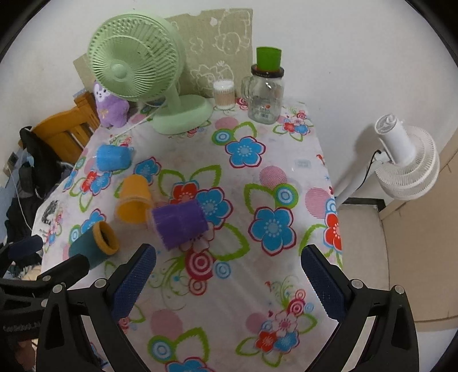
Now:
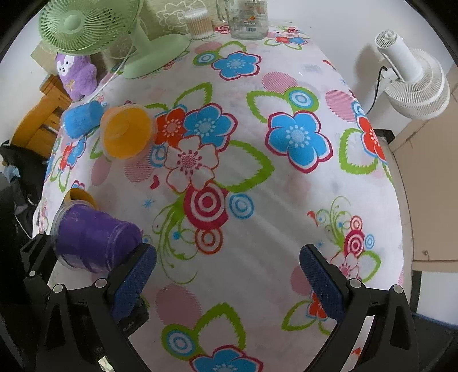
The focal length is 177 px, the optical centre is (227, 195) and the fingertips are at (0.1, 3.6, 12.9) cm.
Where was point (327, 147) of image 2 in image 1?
[292, 238]
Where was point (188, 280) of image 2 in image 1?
[178, 308]
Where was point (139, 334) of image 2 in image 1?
[132, 338]
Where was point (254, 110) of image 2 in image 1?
[247, 201]
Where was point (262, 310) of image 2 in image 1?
[224, 337]
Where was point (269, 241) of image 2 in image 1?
[236, 295]
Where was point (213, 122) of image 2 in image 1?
[216, 204]
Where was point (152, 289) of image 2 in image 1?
[150, 308]
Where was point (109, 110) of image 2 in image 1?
[136, 158]
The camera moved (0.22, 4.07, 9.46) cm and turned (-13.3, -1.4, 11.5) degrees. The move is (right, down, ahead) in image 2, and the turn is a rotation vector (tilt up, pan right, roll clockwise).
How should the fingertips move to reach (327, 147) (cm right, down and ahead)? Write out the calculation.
Same point in image 1: (292, 238)
Lens distortion: too large to triangulate
Depth ≈ 17.6 cm
Right of the camera ≈ 11.6 cm
Down from the camera ≈ -5.6 cm
From the fingertips = (right, down, depth) - fingertips = (11.6, -5.6, 17.6) - (0.1, 3.6, 12.9) = (11.5, -9.2, 4.7) cm
Would closing now pinch that exact spot? no
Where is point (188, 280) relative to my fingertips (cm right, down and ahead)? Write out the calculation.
Same point in image 1: (178, 308)
Lens distortion: too large to triangulate
Depth ≈ 16.7 cm
Right of the camera ≈ -4.1 cm
Down from the camera ≈ 8.9 cm
From the fingertips = (right, down, depth) - fingertips = (-4.1, 8.9, 16.7) - (0.1, 3.6, 12.9) = (-4.2, 5.3, 3.8) cm
Would closing now pinch that exact spot? no
